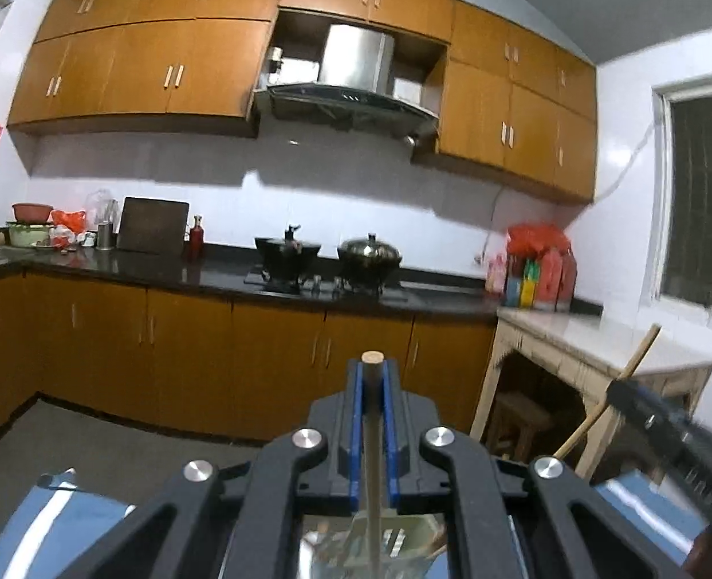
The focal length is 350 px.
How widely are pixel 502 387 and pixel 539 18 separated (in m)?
2.28

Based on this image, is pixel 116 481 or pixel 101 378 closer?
pixel 116 481

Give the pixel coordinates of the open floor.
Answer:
[87,437]

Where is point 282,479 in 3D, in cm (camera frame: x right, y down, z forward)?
(-1.6, 3.9, 6.5)

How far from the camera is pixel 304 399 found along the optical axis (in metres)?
1.49

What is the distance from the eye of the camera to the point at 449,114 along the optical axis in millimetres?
1545

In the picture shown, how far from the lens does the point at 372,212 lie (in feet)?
6.38

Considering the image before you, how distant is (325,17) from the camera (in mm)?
1362

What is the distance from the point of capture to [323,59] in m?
1.45

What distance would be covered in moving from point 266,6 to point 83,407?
2.21 metres

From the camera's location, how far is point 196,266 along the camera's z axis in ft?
5.22

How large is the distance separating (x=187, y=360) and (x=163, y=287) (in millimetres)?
323

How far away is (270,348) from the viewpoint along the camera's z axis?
1409 millimetres

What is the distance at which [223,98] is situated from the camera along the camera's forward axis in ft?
4.44

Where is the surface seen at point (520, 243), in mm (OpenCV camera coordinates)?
(1013, -280, 1993)

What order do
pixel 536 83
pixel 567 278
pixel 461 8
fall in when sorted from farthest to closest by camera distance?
pixel 567 278, pixel 536 83, pixel 461 8

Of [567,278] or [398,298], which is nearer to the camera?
[398,298]

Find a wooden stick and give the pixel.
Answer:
(372, 363)

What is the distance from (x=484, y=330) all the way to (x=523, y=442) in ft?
1.83
